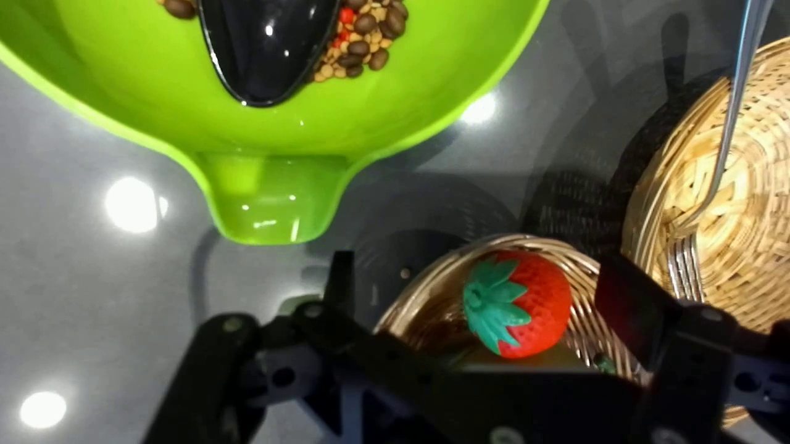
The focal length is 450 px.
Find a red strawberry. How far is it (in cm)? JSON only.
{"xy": [516, 288], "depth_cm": 17.9}
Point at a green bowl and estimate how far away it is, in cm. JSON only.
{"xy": [113, 57], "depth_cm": 16.7}
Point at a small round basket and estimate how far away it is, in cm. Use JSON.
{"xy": [437, 337], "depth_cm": 23.8}
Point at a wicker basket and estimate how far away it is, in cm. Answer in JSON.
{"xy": [744, 226], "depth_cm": 30.4}
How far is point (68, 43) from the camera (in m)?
0.147
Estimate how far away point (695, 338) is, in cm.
9.8
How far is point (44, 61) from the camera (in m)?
0.121
